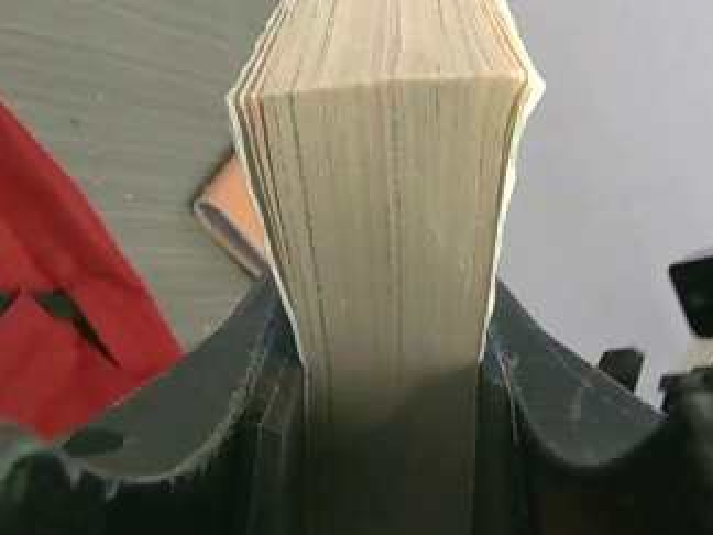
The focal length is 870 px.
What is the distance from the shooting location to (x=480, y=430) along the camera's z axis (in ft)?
0.34

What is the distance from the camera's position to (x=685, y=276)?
0.42 metres

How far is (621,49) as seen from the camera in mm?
794

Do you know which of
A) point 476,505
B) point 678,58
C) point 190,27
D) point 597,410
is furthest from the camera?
point 678,58

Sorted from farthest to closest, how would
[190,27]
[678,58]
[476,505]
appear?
[678,58]
[190,27]
[476,505]

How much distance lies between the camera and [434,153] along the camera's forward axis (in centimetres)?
9.0

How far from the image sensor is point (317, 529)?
0.11m

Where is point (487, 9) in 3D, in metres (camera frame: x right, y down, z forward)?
(0.015, -0.030, 0.099)

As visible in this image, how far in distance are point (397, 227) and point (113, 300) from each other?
14.60 inches

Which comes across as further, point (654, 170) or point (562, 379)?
point (654, 170)

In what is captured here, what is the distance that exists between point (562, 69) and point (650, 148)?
12.1cm

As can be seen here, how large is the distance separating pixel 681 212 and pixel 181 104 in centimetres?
45.5

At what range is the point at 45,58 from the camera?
0.49 meters

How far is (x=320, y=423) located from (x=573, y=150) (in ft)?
2.48

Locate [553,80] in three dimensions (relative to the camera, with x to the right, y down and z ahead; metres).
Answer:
(0.195, -0.185, 0.834)

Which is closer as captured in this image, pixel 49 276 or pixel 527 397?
pixel 527 397

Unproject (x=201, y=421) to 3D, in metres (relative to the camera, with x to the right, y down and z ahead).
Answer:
(-0.014, 0.014, 0.084)

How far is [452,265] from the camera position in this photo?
3.75 inches

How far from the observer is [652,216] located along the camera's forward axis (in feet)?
2.55

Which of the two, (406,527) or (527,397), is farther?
(406,527)

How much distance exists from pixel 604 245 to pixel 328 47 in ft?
2.45

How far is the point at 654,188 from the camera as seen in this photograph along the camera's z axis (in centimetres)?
77.5
